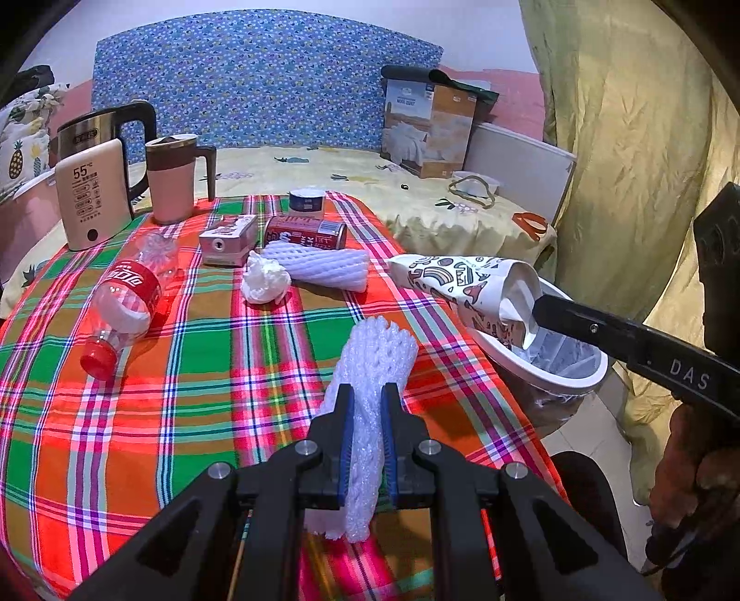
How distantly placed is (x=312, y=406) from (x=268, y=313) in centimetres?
10.1

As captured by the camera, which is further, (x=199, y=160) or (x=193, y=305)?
(x=199, y=160)

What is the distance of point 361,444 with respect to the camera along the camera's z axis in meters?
0.110

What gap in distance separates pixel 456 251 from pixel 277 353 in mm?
715

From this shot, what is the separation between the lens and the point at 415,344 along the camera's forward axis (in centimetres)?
16.0

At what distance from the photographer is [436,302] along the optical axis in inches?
11.57

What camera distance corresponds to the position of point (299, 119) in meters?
1.181

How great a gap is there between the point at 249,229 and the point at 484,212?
855 mm

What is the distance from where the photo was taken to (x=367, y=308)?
0.879ft

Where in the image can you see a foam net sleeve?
(370,370)

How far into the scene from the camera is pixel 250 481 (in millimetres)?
65

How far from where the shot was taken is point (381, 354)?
140 millimetres

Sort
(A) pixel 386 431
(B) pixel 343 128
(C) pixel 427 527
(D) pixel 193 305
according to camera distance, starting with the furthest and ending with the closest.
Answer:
(B) pixel 343 128, (D) pixel 193 305, (C) pixel 427 527, (A) pixel 386 431

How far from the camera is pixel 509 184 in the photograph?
113.3cm

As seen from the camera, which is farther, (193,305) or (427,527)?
(193,305)

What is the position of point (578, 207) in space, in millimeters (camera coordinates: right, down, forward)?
(829, -432, 822)

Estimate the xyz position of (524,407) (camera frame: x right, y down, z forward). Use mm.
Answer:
(163, 92, 253)

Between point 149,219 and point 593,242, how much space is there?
4.221 ft
